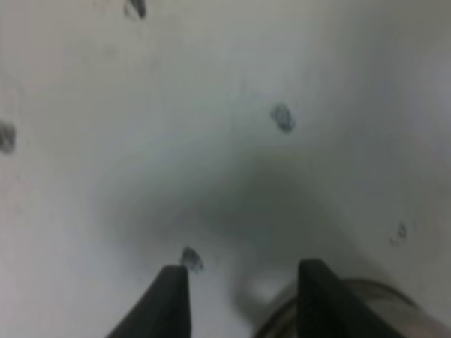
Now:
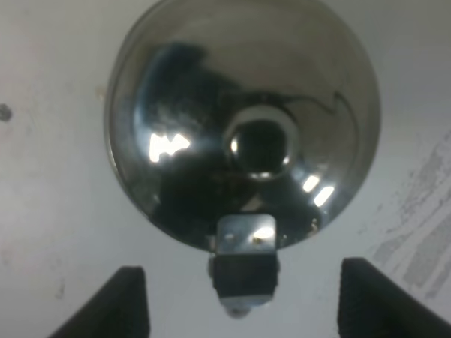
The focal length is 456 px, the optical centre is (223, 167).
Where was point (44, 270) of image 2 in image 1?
out of view
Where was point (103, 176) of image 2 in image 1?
out of view
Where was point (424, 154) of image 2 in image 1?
out of view
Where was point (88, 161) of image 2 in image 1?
out of view
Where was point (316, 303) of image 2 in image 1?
out of view
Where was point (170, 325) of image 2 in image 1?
out of view
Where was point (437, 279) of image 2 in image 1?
out of view
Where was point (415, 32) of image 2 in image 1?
out of view
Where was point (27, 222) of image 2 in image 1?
out of view
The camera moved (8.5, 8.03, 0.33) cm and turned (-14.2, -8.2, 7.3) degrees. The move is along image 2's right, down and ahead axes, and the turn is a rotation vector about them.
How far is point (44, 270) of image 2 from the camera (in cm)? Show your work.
Match in image 1: out of view, so can't triangulate
Depth by eye ≈ 22.1 cm
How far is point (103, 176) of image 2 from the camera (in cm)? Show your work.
Match in image 1: out of view, so can't triangulate
Depth by eye ≈ 21.3 cm
